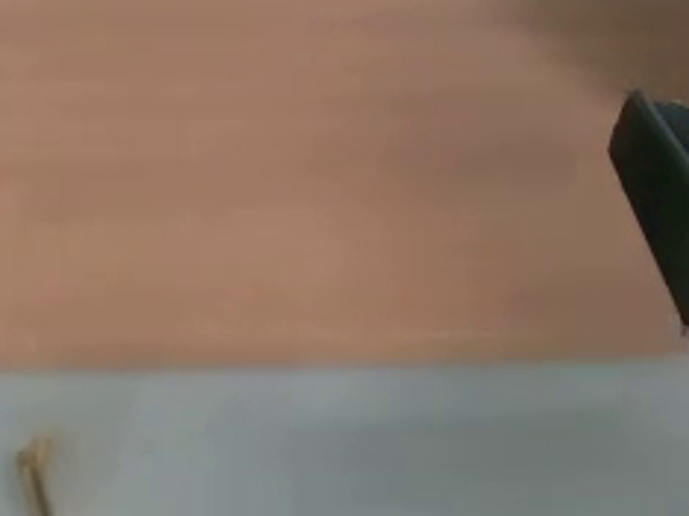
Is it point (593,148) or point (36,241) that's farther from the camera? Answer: point (593,148)
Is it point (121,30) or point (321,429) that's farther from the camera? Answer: point (121,30)
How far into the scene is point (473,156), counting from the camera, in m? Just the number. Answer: 0.515
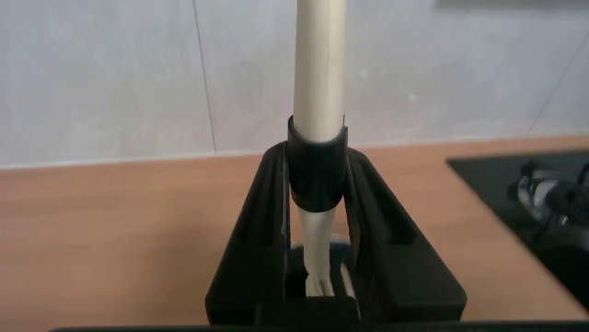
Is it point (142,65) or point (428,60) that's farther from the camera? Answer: point (428,60)
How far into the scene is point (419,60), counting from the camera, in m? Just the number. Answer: 0.593
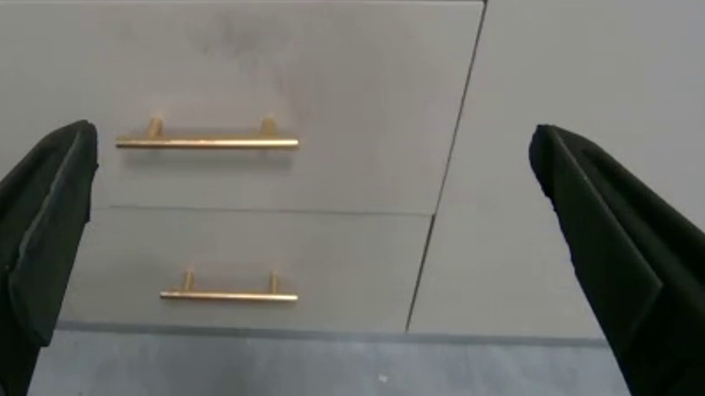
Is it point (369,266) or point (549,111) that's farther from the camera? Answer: point (369,266)
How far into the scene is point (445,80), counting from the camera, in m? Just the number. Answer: 0.428
